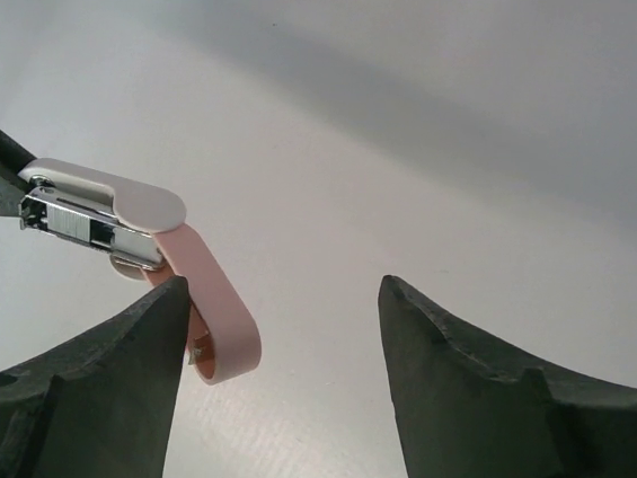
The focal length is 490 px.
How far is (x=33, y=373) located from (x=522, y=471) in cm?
7.3

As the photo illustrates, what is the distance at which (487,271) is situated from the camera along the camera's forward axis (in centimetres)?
24.8

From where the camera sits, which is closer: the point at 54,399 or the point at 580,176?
the point at 54,399

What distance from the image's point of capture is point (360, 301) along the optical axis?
270mm

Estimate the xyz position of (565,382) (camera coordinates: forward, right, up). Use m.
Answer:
(0.074, 0.036, -0.021)

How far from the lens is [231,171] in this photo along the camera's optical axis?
0.997 ft

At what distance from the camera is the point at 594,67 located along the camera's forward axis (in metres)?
0.24

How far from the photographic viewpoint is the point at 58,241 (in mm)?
351

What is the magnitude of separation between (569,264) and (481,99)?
93mm

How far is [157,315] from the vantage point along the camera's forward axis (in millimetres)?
110

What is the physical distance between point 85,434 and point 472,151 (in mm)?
229

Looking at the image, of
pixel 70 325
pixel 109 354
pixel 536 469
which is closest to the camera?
pixel 536 469

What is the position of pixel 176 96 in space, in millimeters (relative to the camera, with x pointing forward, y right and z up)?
(323, -97, 97)

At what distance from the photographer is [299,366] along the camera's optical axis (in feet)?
0.92

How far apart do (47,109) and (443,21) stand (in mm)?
299

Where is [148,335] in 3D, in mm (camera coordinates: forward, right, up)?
(103, -37, -21)

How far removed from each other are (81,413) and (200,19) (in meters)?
0.31

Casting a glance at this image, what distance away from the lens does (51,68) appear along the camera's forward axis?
0.37m

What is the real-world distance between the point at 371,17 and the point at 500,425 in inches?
10.21

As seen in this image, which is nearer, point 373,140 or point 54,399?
point 54,399

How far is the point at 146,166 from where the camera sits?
12.90 inches

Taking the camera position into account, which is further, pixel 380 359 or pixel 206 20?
pixel 206 20

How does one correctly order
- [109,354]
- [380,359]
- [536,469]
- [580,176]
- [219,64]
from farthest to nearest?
1. [219,64]
2. [380,359]
3. [580,176]
4. [109,354]
5. [536,469]
